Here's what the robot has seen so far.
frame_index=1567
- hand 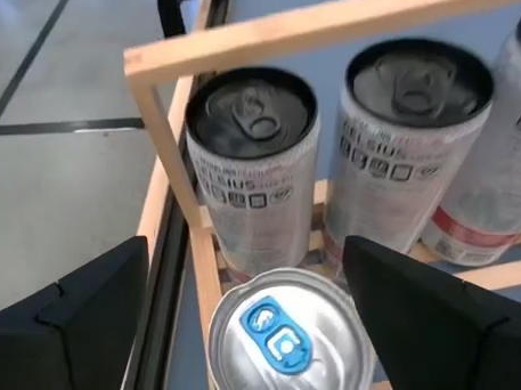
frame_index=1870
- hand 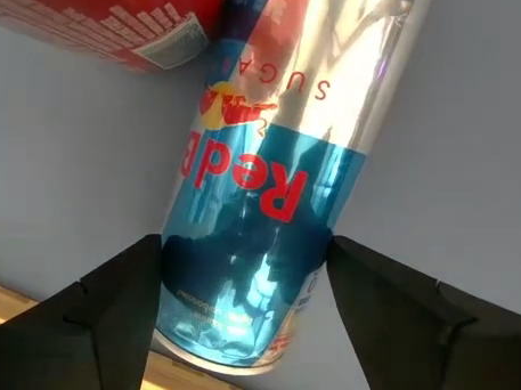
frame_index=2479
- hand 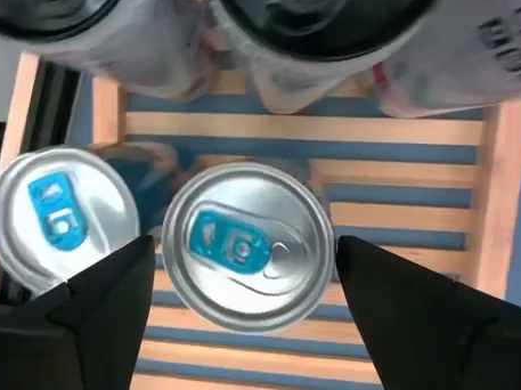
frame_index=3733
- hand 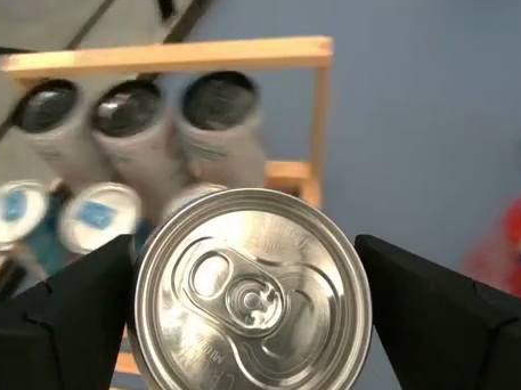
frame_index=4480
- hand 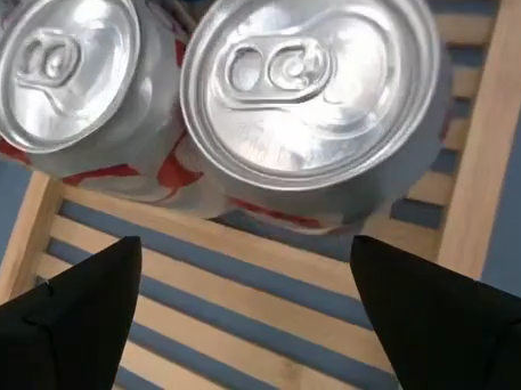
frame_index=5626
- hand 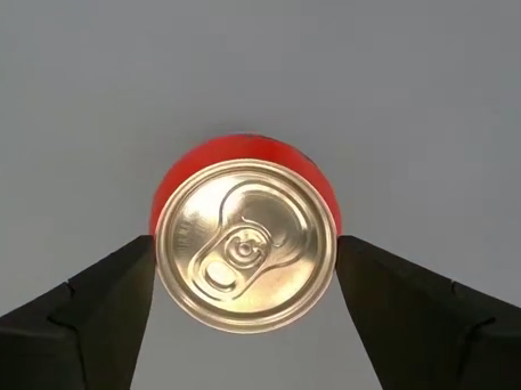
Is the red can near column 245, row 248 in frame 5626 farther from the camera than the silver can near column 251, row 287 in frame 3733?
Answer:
Yep.
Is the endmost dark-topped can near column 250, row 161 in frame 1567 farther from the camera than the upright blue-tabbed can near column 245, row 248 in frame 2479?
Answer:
Yep.
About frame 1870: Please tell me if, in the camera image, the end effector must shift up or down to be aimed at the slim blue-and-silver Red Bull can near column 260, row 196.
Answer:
up
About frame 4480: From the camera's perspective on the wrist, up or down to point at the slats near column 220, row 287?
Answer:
down
